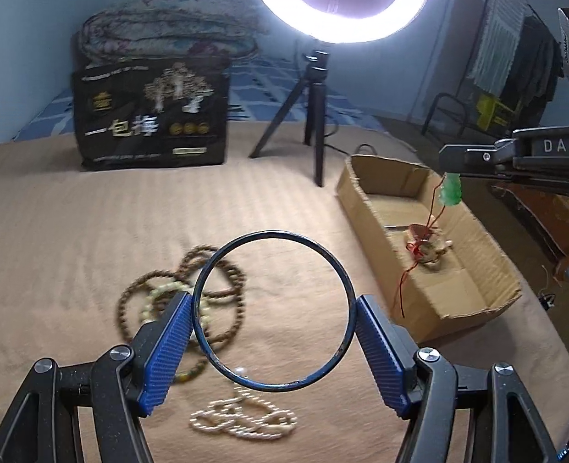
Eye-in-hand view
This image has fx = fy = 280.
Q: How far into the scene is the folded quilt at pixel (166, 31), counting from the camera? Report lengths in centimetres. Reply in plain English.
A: About 78.2 centimetres.
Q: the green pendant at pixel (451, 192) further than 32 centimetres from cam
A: No.
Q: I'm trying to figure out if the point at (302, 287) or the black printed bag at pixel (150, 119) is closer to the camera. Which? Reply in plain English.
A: Should be the point at (302, 287).
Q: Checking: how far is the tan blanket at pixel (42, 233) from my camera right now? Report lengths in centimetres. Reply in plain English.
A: Looks like 24.8 centimetres.
